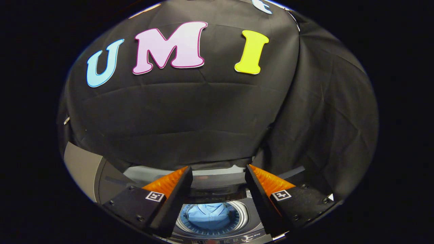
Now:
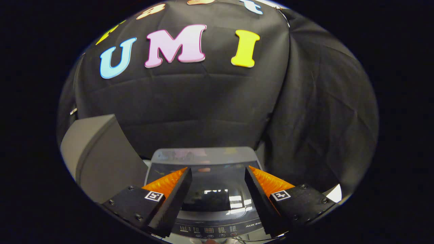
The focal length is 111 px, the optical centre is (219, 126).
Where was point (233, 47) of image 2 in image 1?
[238, 50]
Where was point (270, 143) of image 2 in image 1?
[269, 152]
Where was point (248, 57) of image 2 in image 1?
[254, 63]
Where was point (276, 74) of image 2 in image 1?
[281, 82]
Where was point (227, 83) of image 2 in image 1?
[228, 93]
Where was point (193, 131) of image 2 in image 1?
[189, 142]
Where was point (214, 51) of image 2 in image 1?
[215, 55]
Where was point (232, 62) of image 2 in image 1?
[236, 68]
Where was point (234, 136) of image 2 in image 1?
[232, 146]
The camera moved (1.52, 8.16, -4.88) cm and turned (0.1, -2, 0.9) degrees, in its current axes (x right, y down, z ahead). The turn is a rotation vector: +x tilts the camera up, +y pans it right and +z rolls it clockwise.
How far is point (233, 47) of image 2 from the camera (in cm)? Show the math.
Same point in image 1: (238, 50)
Lens distortion: too large to triangulate
Depth ≈ 41.3 cm
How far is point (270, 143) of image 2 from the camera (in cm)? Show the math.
Same point in image 1: (269, 152)
Lens distortion: too large to triangulate
Depth ≈ 86.2 cm
